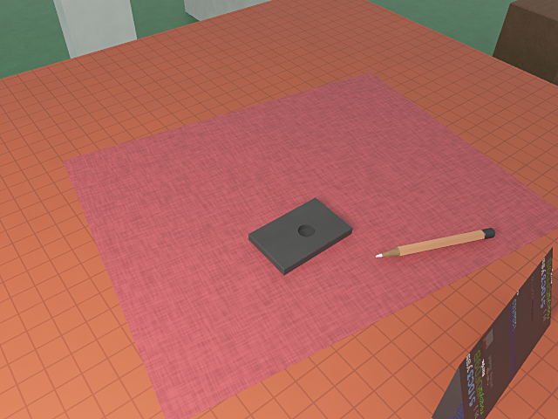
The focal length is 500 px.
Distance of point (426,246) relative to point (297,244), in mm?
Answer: approximately 120 mm
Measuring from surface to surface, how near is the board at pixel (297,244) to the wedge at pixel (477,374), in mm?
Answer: approximately 153 mm
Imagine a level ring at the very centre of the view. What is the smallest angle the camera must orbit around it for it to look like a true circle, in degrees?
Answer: approximately 46°
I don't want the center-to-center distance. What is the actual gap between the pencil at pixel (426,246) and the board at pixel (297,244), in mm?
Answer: approximately 37 mm
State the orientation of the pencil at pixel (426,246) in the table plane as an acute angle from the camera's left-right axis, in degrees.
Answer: approximately 15°
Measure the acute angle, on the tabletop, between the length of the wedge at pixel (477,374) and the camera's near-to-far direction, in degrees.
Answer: approximately 44°
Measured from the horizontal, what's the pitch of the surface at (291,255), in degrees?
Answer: approximately 0°
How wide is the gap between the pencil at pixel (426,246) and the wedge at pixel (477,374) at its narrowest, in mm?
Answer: approximately 72 mm
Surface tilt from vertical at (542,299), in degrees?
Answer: approximately 21°
